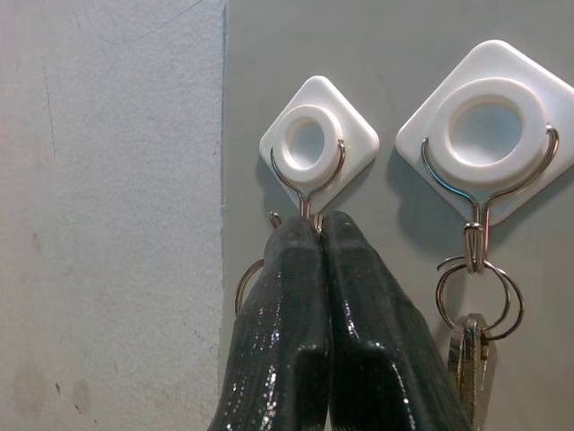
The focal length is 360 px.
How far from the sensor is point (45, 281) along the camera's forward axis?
283 mm

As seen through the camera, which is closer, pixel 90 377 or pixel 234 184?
pixel 234 184

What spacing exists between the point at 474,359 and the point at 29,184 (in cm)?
33.9

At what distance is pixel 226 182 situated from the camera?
0.565 feet

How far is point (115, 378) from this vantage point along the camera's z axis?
23.2 centimetres

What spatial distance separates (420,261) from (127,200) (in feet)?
0.57

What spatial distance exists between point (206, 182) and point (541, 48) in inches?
5.48

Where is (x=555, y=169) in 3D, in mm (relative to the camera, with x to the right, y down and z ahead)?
(69, -11, 93)

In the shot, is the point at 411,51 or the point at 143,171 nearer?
the point at 411,51

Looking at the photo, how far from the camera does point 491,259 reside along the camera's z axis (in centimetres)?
10.5

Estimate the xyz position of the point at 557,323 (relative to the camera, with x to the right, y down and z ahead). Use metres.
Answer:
(0.073, 0.030, 0.097)

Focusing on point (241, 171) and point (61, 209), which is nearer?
point (241, 171)

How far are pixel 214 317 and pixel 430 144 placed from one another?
12.9 centimetres

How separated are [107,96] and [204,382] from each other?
0.592ft

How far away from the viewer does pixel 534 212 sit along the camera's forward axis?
99 millimetres

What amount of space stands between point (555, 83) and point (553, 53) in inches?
0.42

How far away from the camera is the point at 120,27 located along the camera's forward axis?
223 millimetres

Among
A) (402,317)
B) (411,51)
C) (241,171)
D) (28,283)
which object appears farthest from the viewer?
(28,283)

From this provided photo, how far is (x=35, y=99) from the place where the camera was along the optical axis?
0.972 ft

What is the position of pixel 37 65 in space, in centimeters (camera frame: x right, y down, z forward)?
(-20.2, -11.8, 29.5)

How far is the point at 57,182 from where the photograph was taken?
270 millimetres

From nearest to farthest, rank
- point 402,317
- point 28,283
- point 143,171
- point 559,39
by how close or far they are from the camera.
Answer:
1. point 402,317
2. point 559,39
3. point 143,171
4. point 28,283

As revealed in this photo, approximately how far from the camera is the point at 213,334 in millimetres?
182
